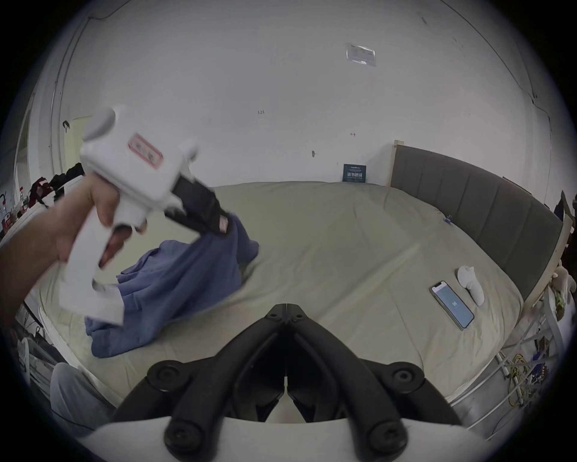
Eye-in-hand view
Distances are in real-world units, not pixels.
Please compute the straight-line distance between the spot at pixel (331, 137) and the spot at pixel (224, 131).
27.7 in.
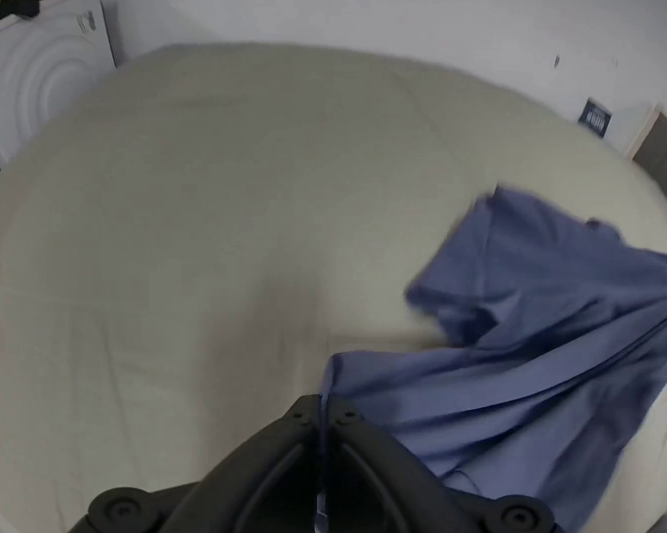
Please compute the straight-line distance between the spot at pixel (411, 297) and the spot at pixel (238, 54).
27.8 in.
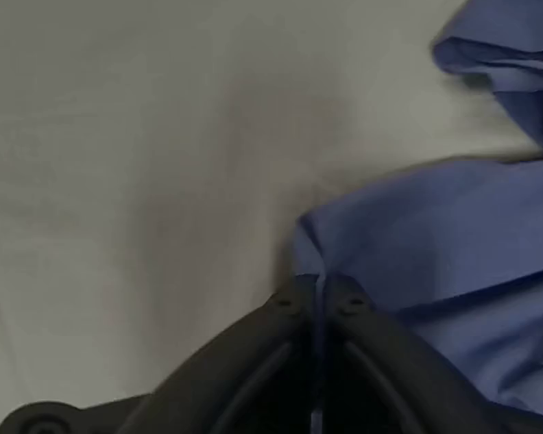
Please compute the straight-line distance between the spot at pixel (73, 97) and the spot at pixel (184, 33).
2.5 in.
